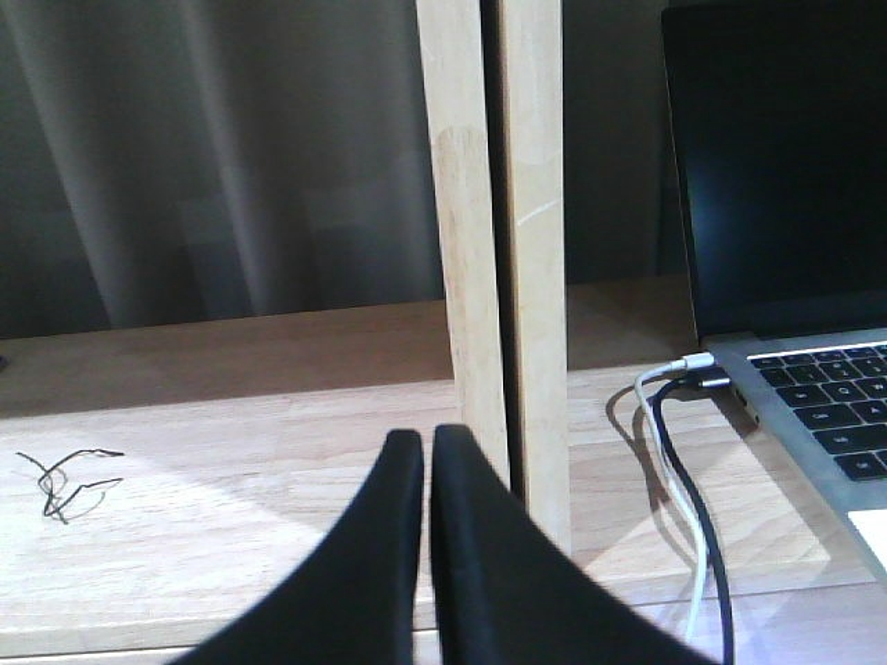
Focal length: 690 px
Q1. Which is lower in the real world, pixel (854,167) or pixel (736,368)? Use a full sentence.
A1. The one that's lower is pixel (736,368).

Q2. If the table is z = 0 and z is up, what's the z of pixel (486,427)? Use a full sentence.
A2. Pixel (486,427) is 86 mm above the table.

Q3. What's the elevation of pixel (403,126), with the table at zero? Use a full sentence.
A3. Pixel (403,126) is 129 mm above the table.

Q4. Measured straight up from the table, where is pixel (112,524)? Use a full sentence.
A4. Pixel (112,524) is 0 mm above the table.

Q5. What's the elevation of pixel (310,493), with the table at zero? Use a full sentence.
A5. Measured up from the table, pixel (310,493) is at 0 mm.

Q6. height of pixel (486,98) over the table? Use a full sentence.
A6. Relative to the table, the height of pixel (486,98) is 205 mm.

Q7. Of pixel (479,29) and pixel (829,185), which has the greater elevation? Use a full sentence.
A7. Of pixel (479,29) and pixel (829,185), pixel (479,29) is higher.

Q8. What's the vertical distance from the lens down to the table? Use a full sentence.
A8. The camera is 242 mm above the table.

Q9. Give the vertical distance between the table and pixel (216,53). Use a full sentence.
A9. Pixel (216,53) is 204 mm above the table.

